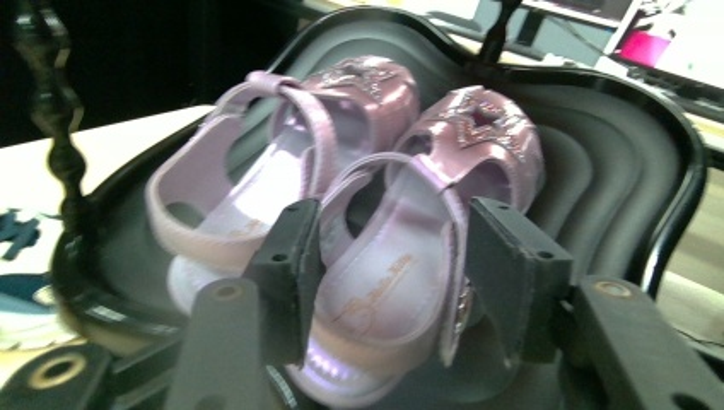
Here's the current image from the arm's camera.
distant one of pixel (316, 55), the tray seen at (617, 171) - Pixel (316, 55)
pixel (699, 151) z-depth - 21 centimetres
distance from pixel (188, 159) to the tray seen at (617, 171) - 23 centimetres
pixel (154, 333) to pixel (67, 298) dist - 4 centimetres
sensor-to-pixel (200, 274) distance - 16 centimetres
